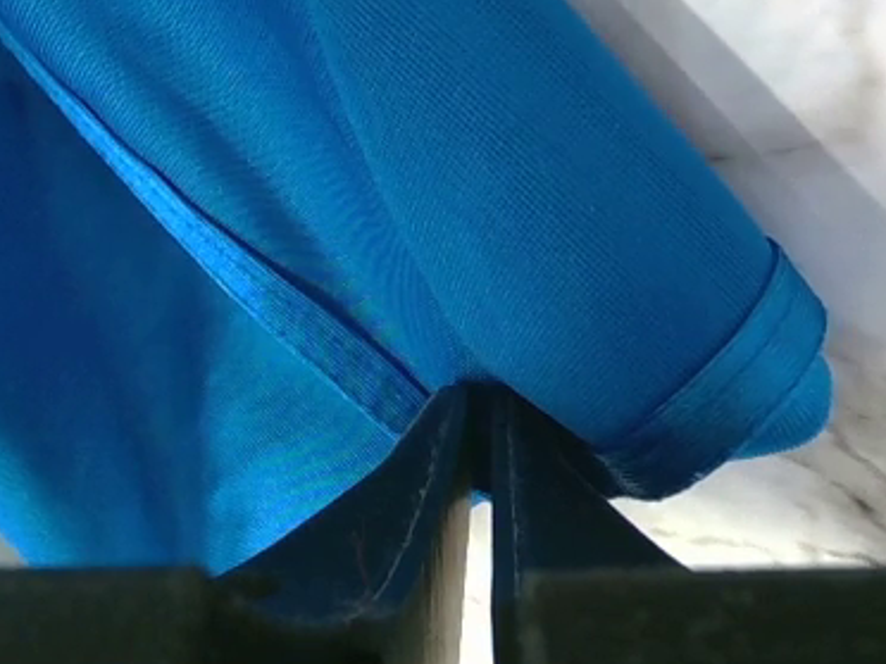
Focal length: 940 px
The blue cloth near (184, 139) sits 6.0 cm from the gripper's fingertips.
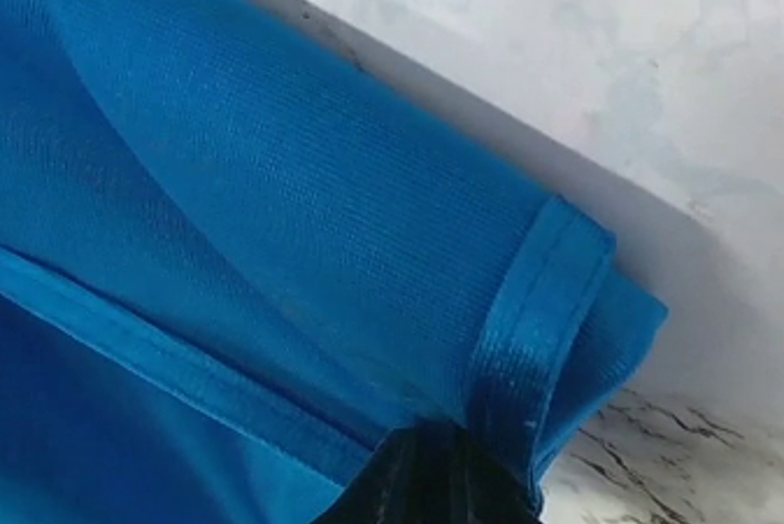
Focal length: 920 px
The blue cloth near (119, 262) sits 5.7 cm from the gripper's fingertips.
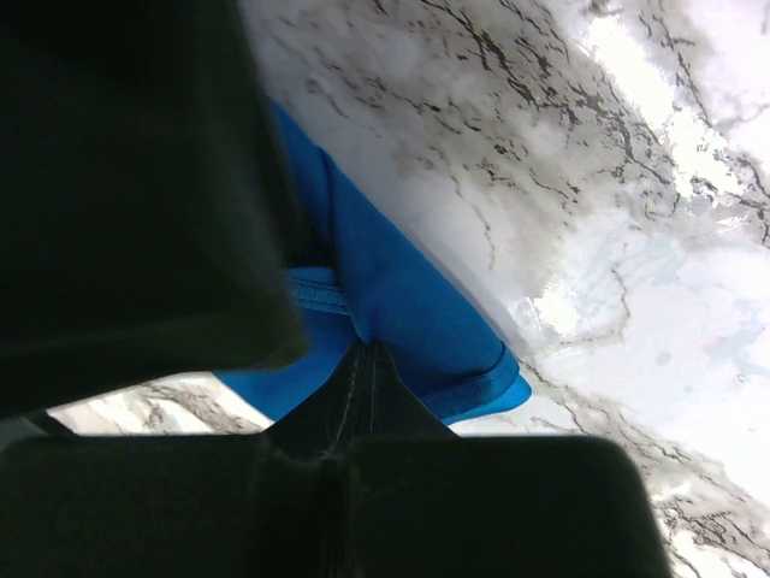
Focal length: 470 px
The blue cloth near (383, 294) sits 2.4 cm from the gripper's fingertips.
